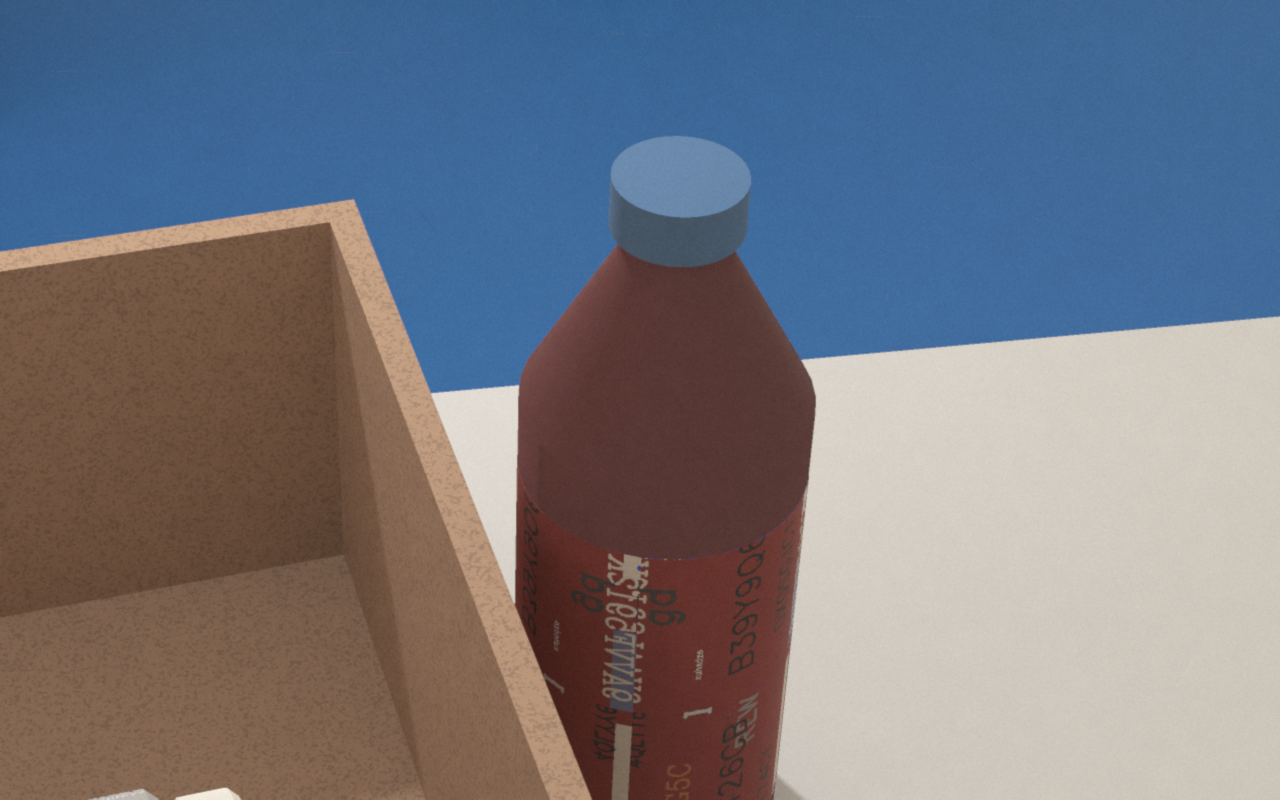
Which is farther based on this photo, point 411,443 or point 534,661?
point 411,443

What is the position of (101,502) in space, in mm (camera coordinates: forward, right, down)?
(720, -145, 28)

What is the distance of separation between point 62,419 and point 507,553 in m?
0.138

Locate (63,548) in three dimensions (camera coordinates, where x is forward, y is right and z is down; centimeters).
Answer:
(72.6, -15.7, 4.0)

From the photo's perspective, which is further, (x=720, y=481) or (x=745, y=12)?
(x=745, y=12)

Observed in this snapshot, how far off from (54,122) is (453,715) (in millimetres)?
1493

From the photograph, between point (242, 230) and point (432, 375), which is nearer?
point (242, 230)

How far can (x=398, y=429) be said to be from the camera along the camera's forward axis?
0.637 meters

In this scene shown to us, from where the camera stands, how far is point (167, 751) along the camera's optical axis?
69.9 centimetres

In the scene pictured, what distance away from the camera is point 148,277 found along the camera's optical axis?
26.68 inches

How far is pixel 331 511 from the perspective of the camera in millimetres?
747

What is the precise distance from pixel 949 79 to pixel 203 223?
1513 mm

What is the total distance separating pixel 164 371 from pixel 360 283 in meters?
0.068

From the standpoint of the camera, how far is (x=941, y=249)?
6.428 feet

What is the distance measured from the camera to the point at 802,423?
597mm

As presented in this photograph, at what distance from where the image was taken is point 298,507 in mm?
742

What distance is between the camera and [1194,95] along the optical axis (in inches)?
83.94
